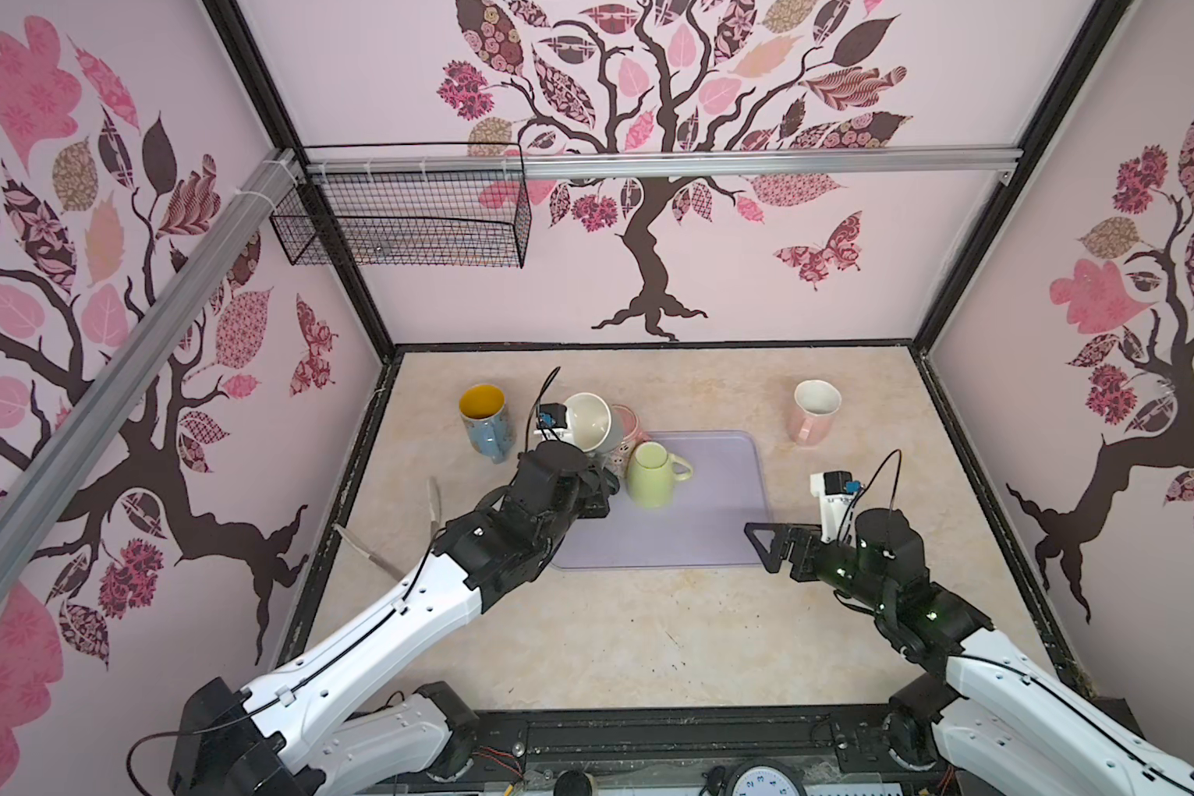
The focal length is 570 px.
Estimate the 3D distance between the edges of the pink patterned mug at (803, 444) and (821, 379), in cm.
12.8
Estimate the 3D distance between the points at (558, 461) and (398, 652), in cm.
21.5
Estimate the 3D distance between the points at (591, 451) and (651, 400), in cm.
39.3
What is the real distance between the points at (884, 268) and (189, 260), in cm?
117.0
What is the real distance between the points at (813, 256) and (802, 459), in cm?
41.0
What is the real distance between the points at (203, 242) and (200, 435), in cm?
25.3
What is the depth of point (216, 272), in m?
0.725
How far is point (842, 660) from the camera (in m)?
0.833
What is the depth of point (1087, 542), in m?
0.849
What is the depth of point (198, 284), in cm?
69.8
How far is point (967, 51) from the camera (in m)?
0.847
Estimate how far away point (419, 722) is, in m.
0.613
